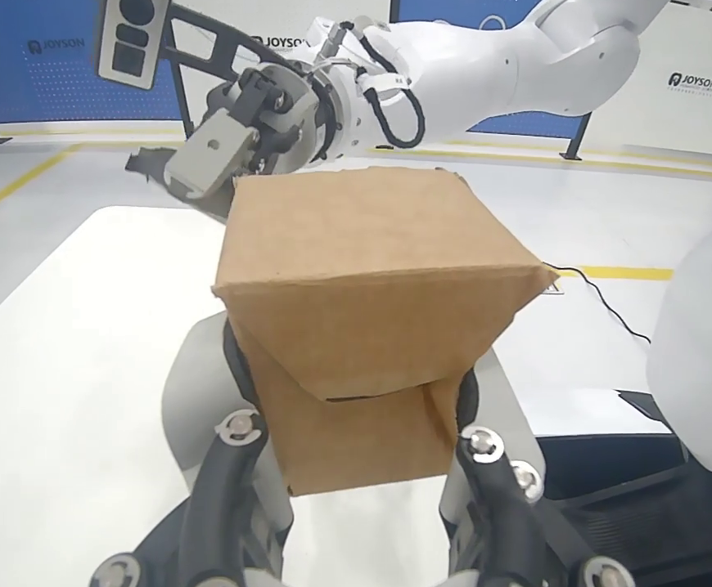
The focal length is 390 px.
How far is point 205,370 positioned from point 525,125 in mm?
3559

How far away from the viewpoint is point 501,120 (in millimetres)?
3098

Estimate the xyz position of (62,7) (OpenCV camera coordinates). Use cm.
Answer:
(-187.8, -184.0, 259.9)

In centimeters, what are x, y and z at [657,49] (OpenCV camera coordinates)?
(211.2, -172.4, 277.9)

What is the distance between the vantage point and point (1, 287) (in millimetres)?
1537

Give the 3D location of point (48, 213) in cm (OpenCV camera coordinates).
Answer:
(-159.9, -41.9, 206.6)

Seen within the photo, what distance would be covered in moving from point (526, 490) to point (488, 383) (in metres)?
0.03

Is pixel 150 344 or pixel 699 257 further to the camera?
pixel 150 344

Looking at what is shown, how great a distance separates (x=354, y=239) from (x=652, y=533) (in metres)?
0.76

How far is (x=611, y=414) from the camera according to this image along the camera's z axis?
0.70 metres

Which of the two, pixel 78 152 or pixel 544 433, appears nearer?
pixel 544 433

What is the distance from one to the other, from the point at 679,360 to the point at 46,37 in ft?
12.38

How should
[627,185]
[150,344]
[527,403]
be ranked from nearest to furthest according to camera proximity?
[150,344] < [527,403] < [627,185]

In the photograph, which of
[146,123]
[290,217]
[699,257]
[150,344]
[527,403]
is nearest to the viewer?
[290,217]

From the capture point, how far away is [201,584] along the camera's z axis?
55 millimetres

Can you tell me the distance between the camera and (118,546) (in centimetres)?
26.4

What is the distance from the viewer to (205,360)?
98 millimetres

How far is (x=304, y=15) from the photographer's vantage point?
268.9 cm

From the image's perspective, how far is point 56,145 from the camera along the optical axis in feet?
9.64

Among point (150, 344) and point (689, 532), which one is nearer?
point (150, 344)

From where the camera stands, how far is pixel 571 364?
1.32 metres

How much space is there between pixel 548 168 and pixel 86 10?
3.27 m

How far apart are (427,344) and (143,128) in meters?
3.62
